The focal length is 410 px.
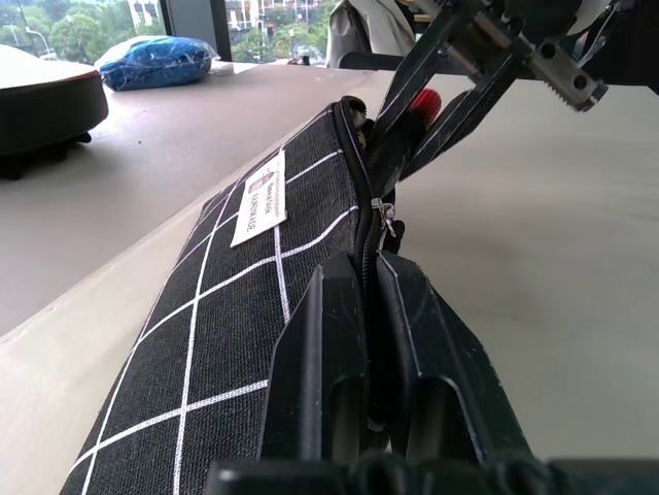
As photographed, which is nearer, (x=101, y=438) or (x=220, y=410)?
(x=220, y=410)

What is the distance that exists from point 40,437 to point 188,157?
0.269m

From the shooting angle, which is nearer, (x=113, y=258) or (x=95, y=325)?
(x=95, y=325)

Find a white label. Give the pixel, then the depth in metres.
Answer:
(266, 198), 0.165 metres

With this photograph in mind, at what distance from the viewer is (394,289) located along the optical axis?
7.6 centimetres

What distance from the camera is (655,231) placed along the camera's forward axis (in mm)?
253

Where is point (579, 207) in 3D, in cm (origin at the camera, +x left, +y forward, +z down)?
(-17.3, 27.7, -2.9)

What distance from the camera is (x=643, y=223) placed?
26.1 cm

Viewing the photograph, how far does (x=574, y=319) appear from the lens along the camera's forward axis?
0.190 meters

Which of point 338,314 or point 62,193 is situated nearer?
point 338,314

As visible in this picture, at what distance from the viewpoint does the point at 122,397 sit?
0.136 m

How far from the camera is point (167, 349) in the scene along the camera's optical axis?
5.43 inches

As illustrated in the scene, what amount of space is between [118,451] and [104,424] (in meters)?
0.021

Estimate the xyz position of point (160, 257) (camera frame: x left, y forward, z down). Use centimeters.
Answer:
(9.9, 23.8, 0.5)

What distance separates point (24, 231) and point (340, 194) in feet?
0.788

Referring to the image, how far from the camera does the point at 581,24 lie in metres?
0.164

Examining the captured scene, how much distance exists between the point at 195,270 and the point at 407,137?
0.108 meters

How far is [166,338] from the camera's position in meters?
0.143
